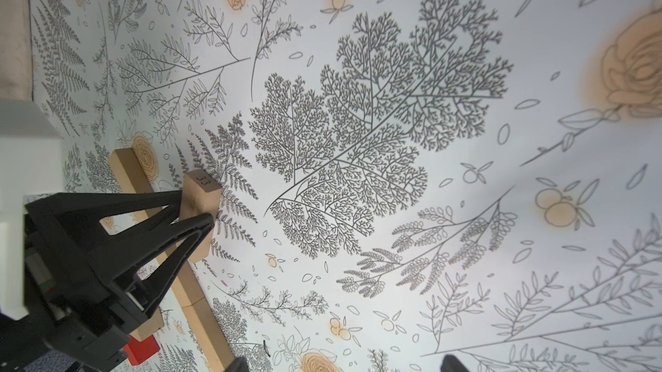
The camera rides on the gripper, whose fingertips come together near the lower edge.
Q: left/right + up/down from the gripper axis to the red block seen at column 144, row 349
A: The gripper should go 269 millimetres left and 232 millimetres down.
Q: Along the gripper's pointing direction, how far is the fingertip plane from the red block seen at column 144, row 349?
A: 192 millimetres or so.
